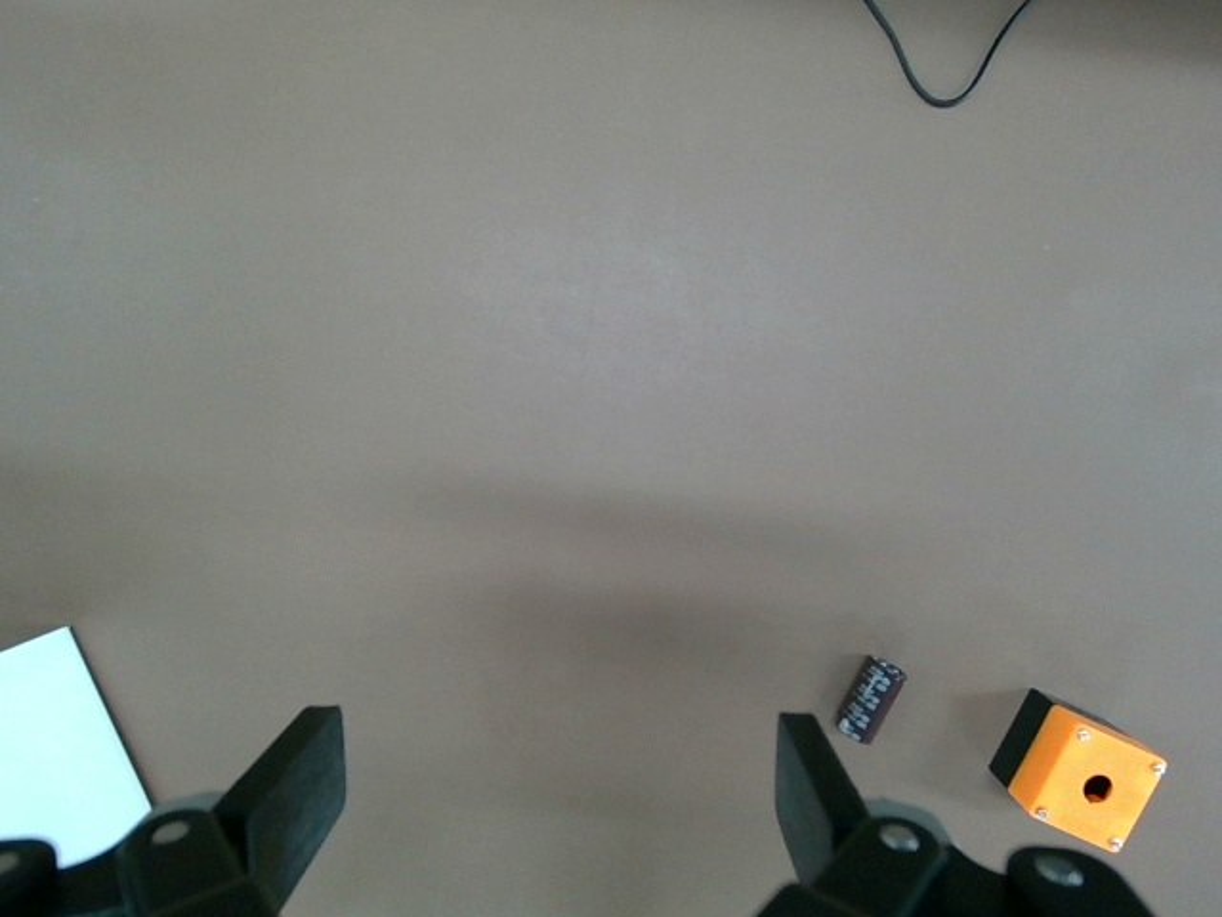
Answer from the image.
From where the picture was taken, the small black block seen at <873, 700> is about 56cm away.
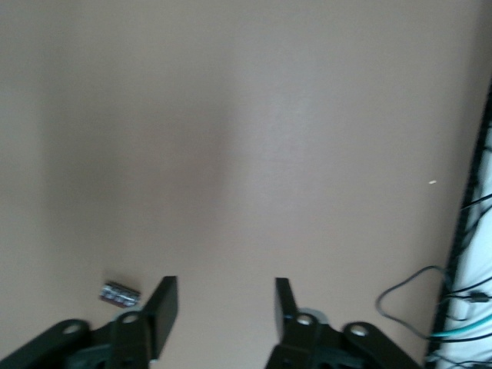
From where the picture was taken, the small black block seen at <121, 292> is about 50cm away.
